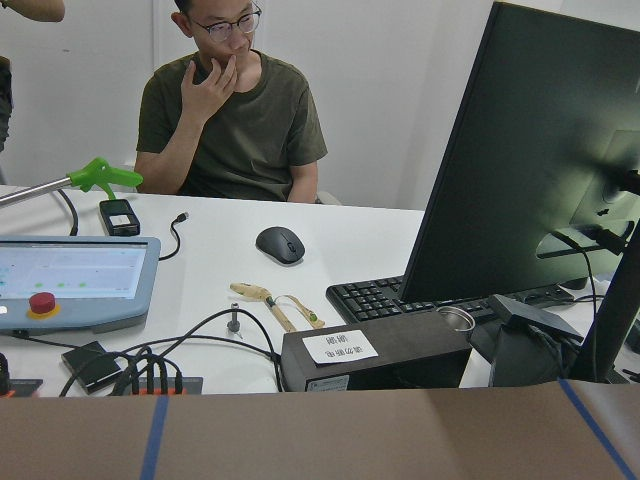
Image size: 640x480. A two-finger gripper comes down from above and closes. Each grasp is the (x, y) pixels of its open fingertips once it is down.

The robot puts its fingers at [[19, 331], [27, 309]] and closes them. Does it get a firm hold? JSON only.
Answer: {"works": false, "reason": "finger_hits_object"}

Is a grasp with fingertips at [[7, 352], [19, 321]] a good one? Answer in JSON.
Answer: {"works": false, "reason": "misses"}

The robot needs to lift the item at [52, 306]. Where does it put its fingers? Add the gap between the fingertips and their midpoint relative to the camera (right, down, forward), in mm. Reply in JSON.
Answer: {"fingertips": [[22, 301], [64, 317]], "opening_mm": 69, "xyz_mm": [-353, 90, 587]}

